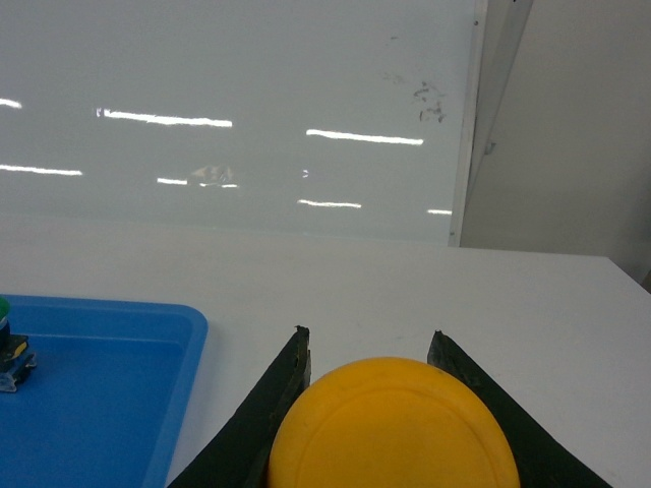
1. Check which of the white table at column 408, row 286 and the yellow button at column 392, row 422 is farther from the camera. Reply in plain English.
Comparing the yellow button at column 392, row 422 and the white table at column 408, row 286, the more distant object is the white table.
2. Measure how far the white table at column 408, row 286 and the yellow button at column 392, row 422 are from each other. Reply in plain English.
The yellow button at column 392, row 422 lies at a distance from the white table at column 408, row 286 of about 18.4 in.
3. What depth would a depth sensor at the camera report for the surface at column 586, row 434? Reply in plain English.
From where the picture was taken, the surface at column 586, row 434 is about 14.6 in away.
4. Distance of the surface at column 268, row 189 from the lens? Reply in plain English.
Along the camera's viewing axis, the surface at column 268, row 189 is 23.4 in out.
